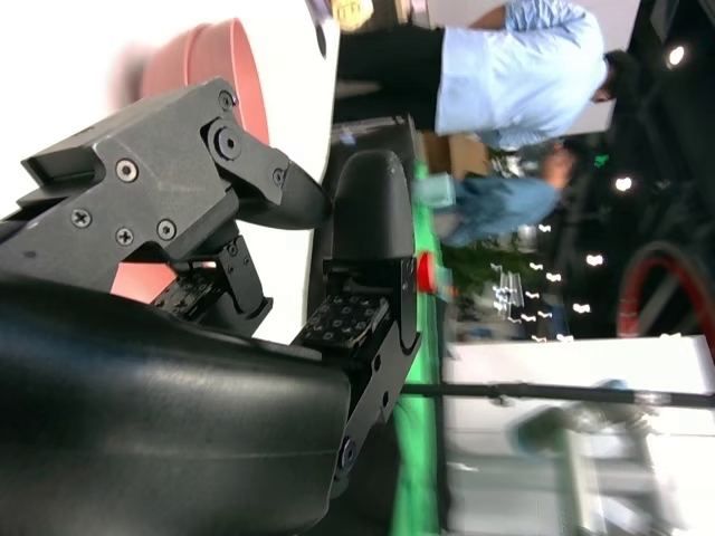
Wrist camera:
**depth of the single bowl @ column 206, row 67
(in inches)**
~11 in.

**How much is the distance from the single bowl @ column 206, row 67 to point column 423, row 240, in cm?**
~97 cm.

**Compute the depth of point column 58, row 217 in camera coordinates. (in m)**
~0.06 m.

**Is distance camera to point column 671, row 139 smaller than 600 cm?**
Yes.

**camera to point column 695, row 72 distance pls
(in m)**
~3.40 m.

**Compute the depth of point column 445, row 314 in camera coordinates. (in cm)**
~169 cm.

